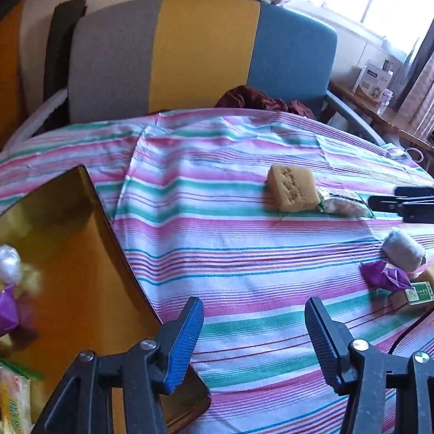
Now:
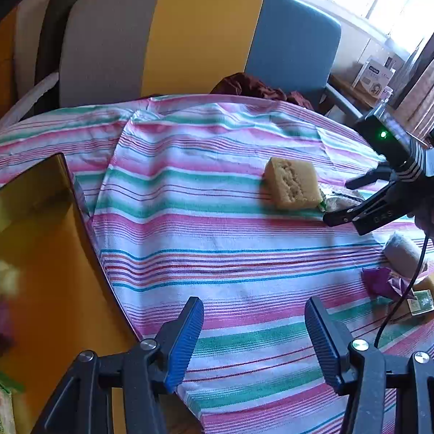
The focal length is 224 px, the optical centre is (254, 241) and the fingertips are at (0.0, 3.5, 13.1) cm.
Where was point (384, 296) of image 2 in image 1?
[383, 288]
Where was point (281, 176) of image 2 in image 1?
[281, 182]
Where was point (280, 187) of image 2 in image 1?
[281, 191]
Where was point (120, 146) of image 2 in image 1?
[135, 159]
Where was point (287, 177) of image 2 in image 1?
[286, 182]
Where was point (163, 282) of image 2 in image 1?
[178, 276]
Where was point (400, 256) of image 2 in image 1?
[398, 251]
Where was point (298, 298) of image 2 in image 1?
[299, 289]
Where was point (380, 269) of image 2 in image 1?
[378, 263]
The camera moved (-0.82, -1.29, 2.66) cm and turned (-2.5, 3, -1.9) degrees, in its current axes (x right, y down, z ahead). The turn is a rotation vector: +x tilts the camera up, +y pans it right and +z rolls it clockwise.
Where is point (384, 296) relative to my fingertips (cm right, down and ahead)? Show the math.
In image 1: (383, 288)
Lens distortion: too large to triangulate
Depth by eye ~ 22.6 cm
Right of the camera ~ 15.4 cm
Down from the camera ~ 6.5 cm
From the fingertips = (right, down, depth) - fingertips = (15.4, 6.5, 22.6) - (0.0, 3.5, 13.1) = (15.4, 3.0, 9.5) cm
If I closed now, would that point be between the fingertips? no
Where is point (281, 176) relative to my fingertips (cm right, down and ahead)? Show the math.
In image 1: (281, 182)
Lens distortion: small
Corrected for the turn = (281, 182) rotated by (2.5, -3, 1.9) degrees = (272, 173)
Disparity in x = 272 - 281 = -9 px, too small to triangulate
Depth by eye ~ 25.5 cm
Right of the camera ~ 3.3 cm
Down from the camera ~ -7.7 cm
From the fingertips = (right, down, depth) - fingertips = (3.3, -7.7, 25.5) - (0.0, 3.5, 13.1) = (3.3, -11.2, 12.4) cm
If I closed now, would that point be between the fingertips? no
